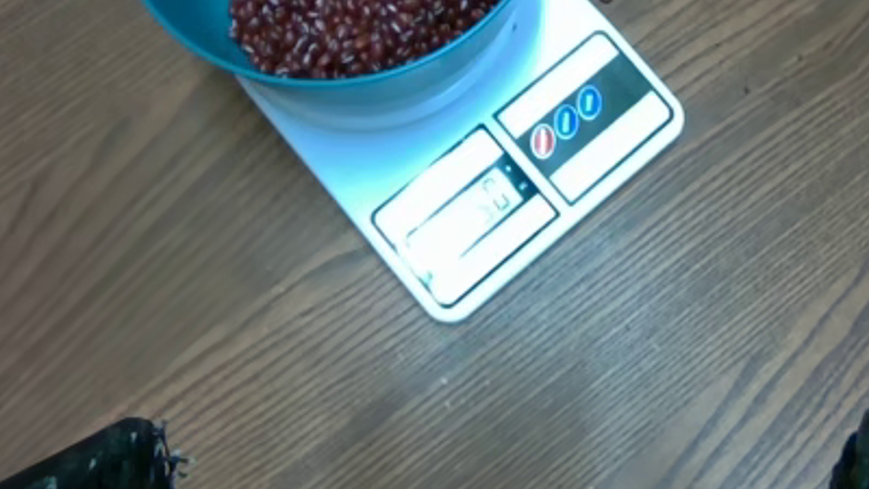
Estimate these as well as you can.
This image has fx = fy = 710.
Operator: How far across, left or right, is the white scale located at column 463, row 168 from the jaws? In cm, please.
Robot: Roughly 2.3cm left.
Operator: Report the distance the white scale lies ahead of the fingertips along the gripper's heading. In cm, please.
Robot: 23.1cm from the fingertips.
